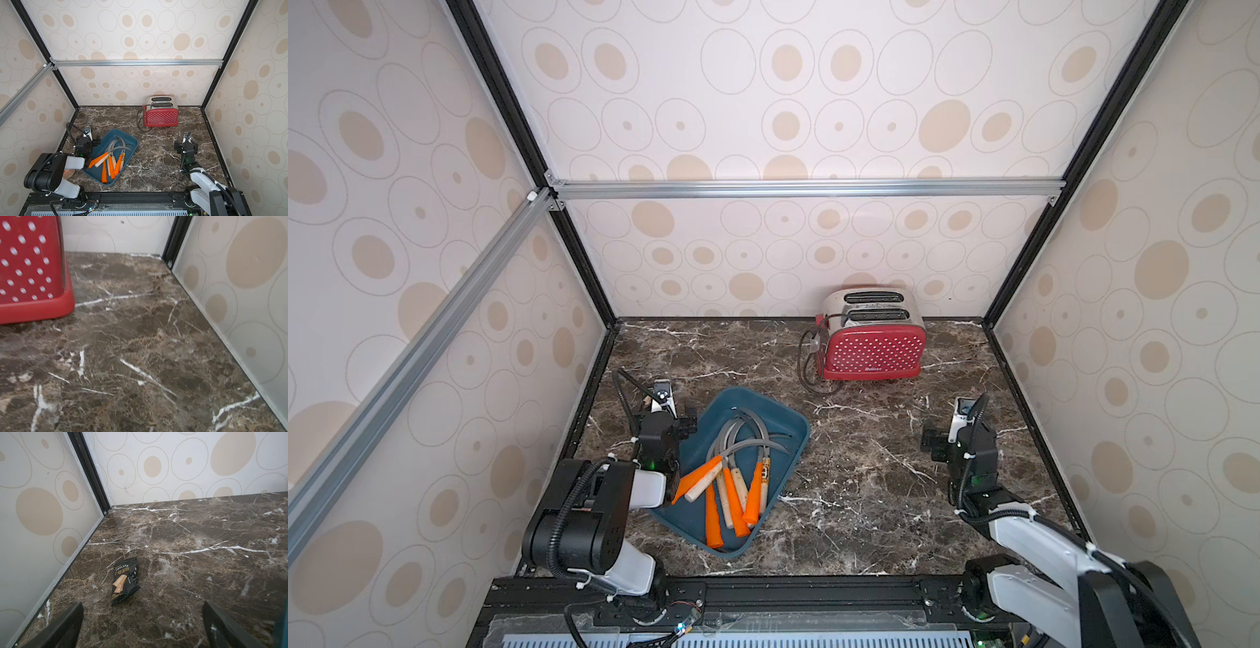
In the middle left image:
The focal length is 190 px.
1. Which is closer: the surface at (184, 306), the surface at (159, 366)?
surface at (159, 366)
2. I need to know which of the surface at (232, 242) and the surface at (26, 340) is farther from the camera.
surface at (232, 242)
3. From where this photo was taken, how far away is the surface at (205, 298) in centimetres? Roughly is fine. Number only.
47
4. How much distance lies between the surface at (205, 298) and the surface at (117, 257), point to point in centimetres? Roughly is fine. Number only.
22
